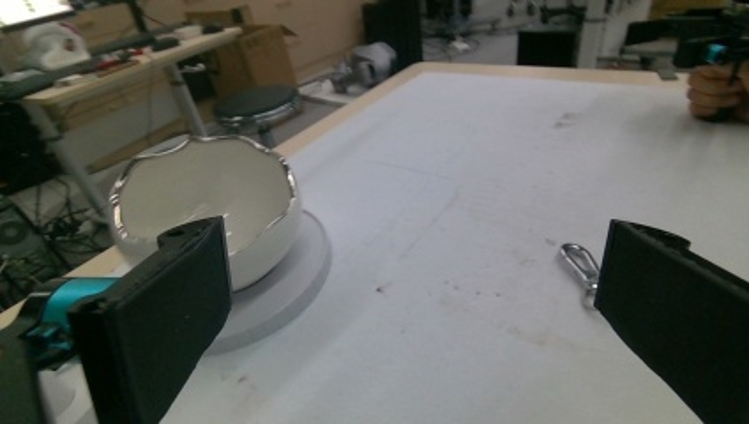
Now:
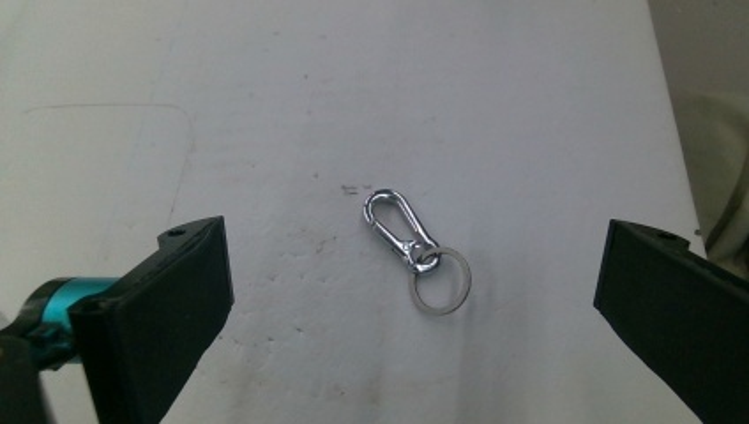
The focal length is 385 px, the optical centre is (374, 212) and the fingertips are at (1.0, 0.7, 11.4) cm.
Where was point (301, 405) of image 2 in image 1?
[488, 329]
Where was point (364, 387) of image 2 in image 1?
[535, 335]
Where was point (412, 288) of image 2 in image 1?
[583, 297]
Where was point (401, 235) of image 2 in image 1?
[585, 270]
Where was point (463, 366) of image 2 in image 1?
[611, 349]
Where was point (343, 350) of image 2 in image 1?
[525, 313]
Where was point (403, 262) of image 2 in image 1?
[580, 284]
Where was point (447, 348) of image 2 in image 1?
[601, 336]
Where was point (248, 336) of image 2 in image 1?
[464, 287]
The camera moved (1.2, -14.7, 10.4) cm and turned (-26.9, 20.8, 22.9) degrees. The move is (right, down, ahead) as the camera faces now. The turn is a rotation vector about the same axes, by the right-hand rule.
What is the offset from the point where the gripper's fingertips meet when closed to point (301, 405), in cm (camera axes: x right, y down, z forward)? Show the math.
In image 1: (488, 329)
Lens distortion: small
With the camera's turn undone = (488, 329) rotated by (26.9, -20.8, -22.9) degrees = (344, 123)
Disparity in y = 123 - 405 = -282 px
Pixels from centre = 123 - 212 = -89 px
Depth = (focal length * move down - pixels from centre * move ahead) / disparity = (385 * (-14.7) - (-89) * 10.4) / (-282) = (-5659.5 - (-925.6)) / (-282) = -4733.9 / (-282) = 16.8 cm
Right of the camera = (x - centre x) * depth / focal length = (301 - 374) * 16.8 / 385 = -3.2 cm
Down from the camera = (y - centre y) * depth / focal length = (405 - 212) * 16.8 / 385 = 8.4 cm
Offset = (right, down, depth) - fingertips = (-3.2, 8.4, 16.8) - (1.0, 0.7, 11.4) = (-4.2, 7.7, 5.4) cm
Is that point where the fingertips would close? no
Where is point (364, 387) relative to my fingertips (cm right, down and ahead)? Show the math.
In image 1: (535, 335)
Lens distortion: small
With the camera's turn undone = (535, 335) rotated by (26.9, -20.8, -22.9) degrees = (384, 111)
Disparity in y = 111 - 387 = -276 px
Pixels from centre = 111 - 212 = -101 px
Depth = (focal length * move down - pixels from centre * move ahead) / disparity = (385 * (-14.7) - (-101) * 10.4) / (-276) = (-5659.5 - (-1050.4)) / (-276) = -4609.1 / (-276) = 16.7 cm
Right of the camera = (x - centre x) * depth / focal length = (364 - 374) * 16.7 / 385 = -0.4 cm
Down from the camera = (y - centre y) * depth / focal length = (387 - 212) * 16.7 / 385 = 7.6 cm
Offset = (right, down, depth) - fingertips = (-0.4, 7.6, 16.7) - (1.0, 0.7, 11.4) = (-1.4, 6.9, 5.3) cm
Is that point where the fingertips would close? no
